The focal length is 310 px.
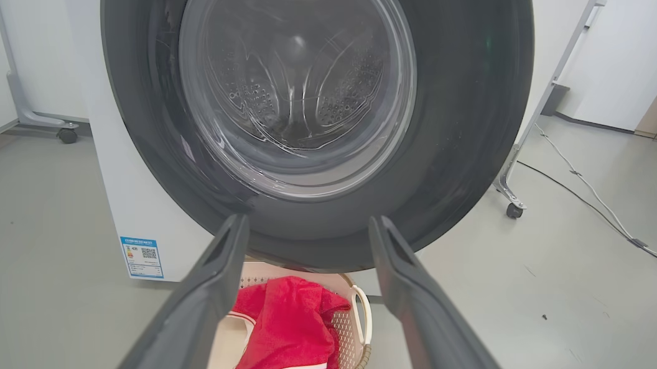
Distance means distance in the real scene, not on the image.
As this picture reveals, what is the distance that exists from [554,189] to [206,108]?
159.1 centimetres

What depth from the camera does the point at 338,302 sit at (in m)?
0.520

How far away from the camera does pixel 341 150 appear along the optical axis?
1.652ft

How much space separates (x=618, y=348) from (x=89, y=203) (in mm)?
1368

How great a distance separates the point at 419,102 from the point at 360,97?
0.164m

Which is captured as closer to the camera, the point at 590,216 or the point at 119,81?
the point at 119,81

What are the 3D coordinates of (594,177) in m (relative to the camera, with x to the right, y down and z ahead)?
(1.439, -0.035, 1.666)

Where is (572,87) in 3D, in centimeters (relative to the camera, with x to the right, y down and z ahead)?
(220.4, -88.0, 279.6)

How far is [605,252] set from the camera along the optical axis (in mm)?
1041

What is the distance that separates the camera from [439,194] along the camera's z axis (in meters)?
0.321

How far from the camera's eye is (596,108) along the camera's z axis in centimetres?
277.7

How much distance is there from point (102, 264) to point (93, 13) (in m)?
0.513

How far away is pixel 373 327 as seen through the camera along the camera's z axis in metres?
0.627

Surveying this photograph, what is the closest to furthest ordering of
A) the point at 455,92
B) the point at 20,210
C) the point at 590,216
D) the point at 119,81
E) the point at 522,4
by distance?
the point at 522,4
the point at 455,92
the point at 119,81
the point at 20,210
the point at 590,216

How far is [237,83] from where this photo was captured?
455mm

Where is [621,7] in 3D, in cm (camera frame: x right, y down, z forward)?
(232.0, -140.3, 240.0)

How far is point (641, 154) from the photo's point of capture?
2.361 metres

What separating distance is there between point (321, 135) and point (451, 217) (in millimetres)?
255

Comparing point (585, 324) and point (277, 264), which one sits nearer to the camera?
point (277, 264)

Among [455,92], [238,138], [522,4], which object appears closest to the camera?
[522,4]

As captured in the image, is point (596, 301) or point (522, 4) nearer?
point (522, 4)

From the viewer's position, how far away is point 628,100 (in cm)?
274.7

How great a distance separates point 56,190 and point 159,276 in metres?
0.513
